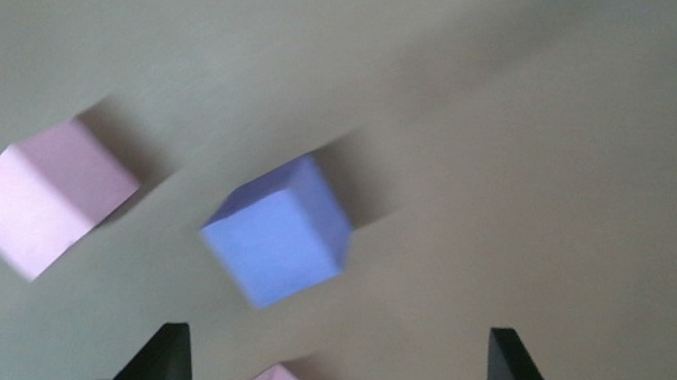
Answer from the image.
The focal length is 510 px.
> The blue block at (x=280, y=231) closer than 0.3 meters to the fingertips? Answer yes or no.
yes
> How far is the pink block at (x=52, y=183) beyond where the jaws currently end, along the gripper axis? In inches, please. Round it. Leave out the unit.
5
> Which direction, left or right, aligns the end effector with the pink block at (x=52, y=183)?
left
